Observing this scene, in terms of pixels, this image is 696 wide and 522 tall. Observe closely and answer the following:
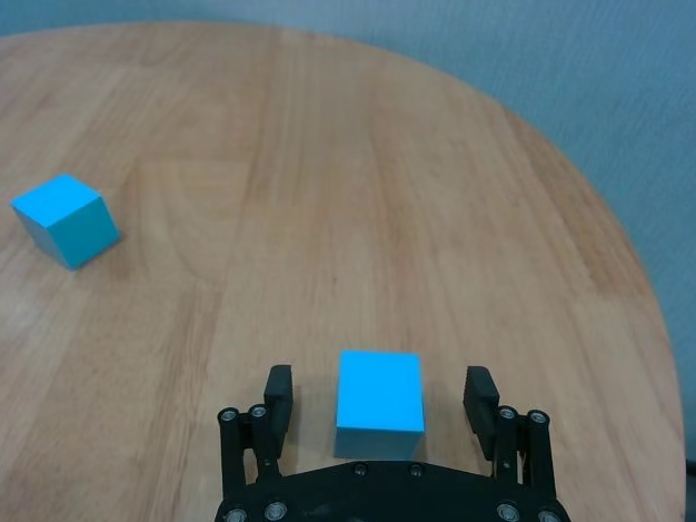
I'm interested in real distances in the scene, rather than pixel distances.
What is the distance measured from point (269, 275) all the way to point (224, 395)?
0.07m

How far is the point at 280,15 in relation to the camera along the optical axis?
0.45 m

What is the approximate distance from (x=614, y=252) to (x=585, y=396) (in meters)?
0.10

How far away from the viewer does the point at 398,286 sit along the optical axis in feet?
0.75

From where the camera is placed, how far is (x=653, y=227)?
0.52 metres

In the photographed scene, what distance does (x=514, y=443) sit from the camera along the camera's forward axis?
12.8cm

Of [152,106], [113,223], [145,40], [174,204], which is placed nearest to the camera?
[113,223]

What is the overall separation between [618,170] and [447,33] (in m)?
0.24

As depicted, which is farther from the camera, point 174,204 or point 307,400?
point 174,204

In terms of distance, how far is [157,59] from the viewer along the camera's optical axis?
390 millimetres

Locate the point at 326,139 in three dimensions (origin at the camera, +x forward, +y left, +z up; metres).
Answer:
(0.317, 0.016, 0.087)

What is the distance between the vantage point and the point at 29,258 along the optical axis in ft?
0.75

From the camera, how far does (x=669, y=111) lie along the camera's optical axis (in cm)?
42.8

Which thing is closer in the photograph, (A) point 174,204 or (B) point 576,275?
(B) point 576,275

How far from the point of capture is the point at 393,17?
42.8cm

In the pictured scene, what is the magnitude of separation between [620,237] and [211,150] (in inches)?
10.56

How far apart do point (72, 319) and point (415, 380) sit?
0.16 m

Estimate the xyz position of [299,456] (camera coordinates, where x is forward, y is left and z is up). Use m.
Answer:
(0.168, 0.019, -0.075)

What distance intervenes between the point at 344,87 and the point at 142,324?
0.863ft

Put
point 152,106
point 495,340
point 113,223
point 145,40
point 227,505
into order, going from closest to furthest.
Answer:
point 227,505
point 495,340
point 113,223
point 152,106
point 145,40

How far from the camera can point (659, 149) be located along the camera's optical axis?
1.495ft

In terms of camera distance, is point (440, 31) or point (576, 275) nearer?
point (576, 275)

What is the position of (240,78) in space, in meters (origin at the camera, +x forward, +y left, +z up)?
(0.375, 0.092, 0.156)
